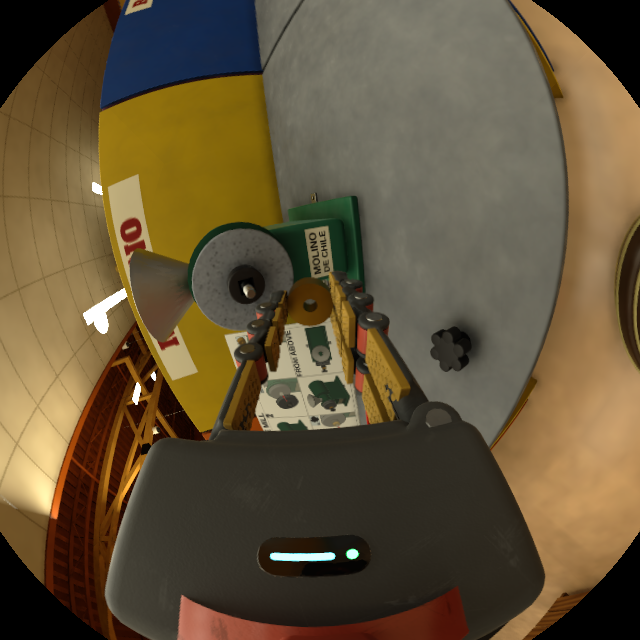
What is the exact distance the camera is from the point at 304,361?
0.558m

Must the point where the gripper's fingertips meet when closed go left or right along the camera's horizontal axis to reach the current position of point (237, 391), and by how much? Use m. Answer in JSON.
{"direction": "left", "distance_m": 0.025}

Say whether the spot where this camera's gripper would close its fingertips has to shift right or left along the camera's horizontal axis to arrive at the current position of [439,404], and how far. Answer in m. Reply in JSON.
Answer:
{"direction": "right", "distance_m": 0.042}

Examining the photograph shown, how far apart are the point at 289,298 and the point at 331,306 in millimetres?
33

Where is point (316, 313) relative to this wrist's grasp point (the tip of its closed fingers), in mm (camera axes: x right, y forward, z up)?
(5, 12, -2)

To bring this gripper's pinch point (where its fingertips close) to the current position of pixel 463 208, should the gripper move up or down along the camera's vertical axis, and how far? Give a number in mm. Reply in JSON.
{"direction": "up", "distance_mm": 103}

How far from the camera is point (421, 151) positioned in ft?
0.625

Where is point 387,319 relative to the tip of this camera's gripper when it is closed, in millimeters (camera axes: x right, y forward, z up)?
(39, -66, -7)

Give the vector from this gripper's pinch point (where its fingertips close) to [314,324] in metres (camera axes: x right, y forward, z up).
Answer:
(0.003, 0.016, -0.011)

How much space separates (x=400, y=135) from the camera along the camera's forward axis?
7.97 inches

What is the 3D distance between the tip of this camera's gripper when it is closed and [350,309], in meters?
0.058

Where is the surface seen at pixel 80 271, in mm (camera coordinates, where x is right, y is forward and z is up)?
(-4173, 2401, 845)

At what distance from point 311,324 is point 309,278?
1.44 inches

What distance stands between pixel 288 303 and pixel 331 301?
3.3 centimetres

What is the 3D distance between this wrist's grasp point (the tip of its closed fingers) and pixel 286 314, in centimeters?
1.8

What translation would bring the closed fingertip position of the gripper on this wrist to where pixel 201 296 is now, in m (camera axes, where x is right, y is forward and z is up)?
(-0.129, 0.073, 0.020)

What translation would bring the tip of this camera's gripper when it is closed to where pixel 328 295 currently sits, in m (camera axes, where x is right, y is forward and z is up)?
(0.014, 0.006, 0.011)

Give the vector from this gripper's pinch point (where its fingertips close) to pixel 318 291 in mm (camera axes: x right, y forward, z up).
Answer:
(7, 4, 14)

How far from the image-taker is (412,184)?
0.224 m

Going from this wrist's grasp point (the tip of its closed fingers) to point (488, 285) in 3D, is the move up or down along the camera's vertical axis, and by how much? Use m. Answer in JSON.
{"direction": "up", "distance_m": 0.026}
